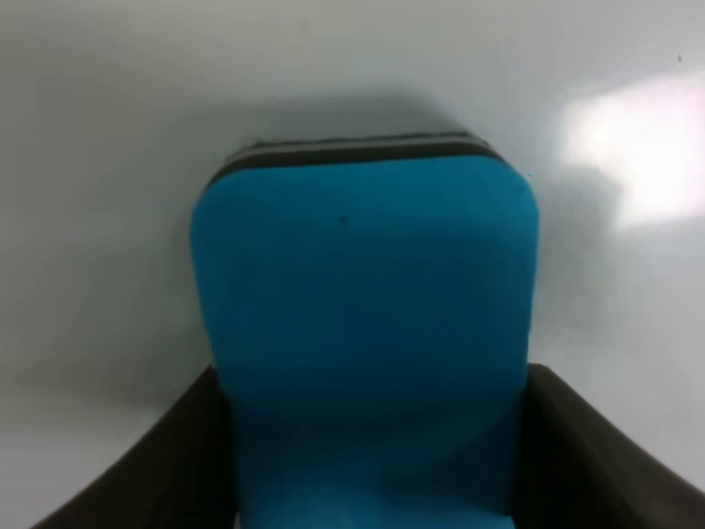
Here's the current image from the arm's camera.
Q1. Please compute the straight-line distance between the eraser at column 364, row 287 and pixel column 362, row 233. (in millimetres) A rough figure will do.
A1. It comes to 9 mm.

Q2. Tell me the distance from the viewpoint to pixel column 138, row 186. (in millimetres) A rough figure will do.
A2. Looks like 129 mm.

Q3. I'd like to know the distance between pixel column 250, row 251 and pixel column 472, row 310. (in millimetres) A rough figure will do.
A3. Best guess: 38 mm.

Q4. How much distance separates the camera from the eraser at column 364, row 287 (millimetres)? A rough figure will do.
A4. 109 mm or so.

